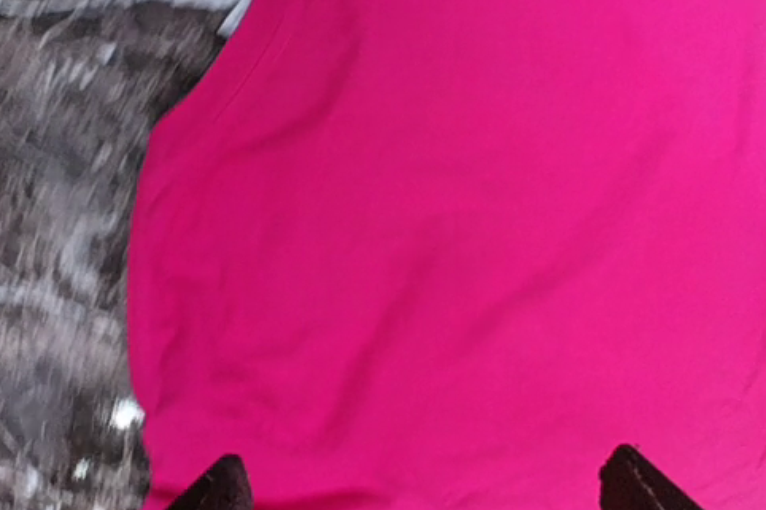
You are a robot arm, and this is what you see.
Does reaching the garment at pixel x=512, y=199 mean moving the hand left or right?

Right.

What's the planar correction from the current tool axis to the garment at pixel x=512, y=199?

Right 0.051 m / down 0.041 m.

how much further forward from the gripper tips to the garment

0.216 m.

